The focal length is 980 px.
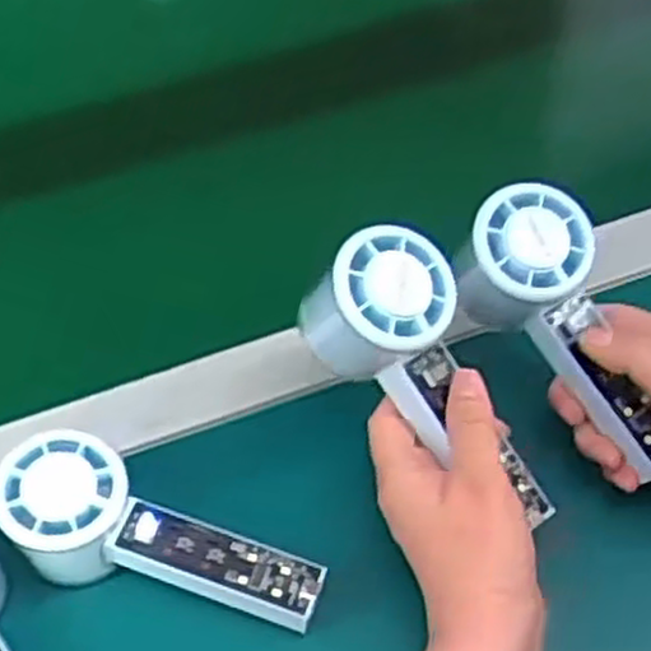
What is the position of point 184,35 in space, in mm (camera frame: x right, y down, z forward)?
(-126, -259, 913)

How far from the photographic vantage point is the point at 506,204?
0.472 meters

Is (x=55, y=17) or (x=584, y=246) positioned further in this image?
(x=55, y=17)

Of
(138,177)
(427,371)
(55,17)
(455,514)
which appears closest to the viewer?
(455,514)

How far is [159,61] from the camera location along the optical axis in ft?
3.030

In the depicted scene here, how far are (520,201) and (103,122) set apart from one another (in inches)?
13.11

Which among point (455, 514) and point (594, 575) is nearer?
point (455, 514)

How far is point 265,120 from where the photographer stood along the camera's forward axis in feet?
2.355

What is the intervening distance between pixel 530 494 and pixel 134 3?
23.93 inches

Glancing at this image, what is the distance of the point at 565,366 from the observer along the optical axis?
0.479 meters

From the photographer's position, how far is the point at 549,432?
508 millimetres

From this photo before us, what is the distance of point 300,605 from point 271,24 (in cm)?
70.1

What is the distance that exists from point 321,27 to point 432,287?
636 millimetres

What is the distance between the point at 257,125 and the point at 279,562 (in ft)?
1.233

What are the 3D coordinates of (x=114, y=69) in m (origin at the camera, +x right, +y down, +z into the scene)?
(-0.187, -0.224, 0.899)

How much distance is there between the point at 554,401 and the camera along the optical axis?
49.7cm

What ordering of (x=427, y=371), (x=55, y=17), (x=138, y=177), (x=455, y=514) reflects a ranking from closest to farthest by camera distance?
1. (x=455, y=514)
2. (x=427, y=371)
3. (x=138, y=177)
4. (x=55, y=17)

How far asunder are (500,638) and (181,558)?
0.146m

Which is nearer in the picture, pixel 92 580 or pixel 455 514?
pixel 455 514

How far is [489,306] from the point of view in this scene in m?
0.507

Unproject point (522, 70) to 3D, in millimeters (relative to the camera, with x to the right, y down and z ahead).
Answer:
(147, -186, 738)

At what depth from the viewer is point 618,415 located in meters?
0.463

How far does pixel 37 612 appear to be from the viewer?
45.9cm
